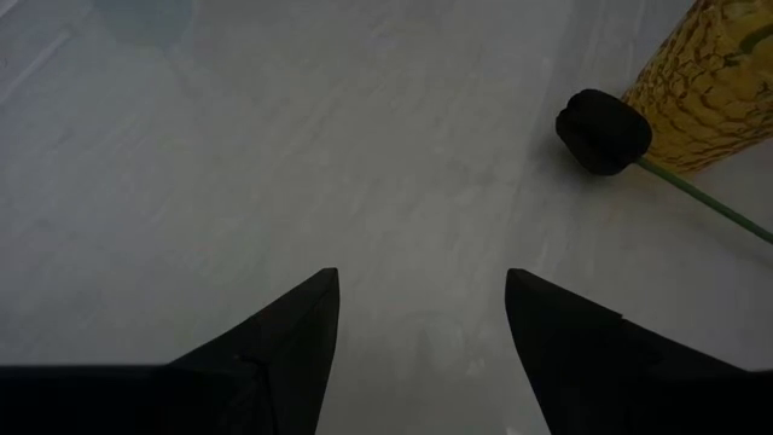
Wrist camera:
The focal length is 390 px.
Question: How much distance separates the camera from the yellow vase? No need to be exact.
Answer: Roughly 7 in.

Question: Before grasping the yellow vase, what lateral and vertical alignment move is needed? No need to be exact.
Answer: The offset is 5 in right and 2 in up.

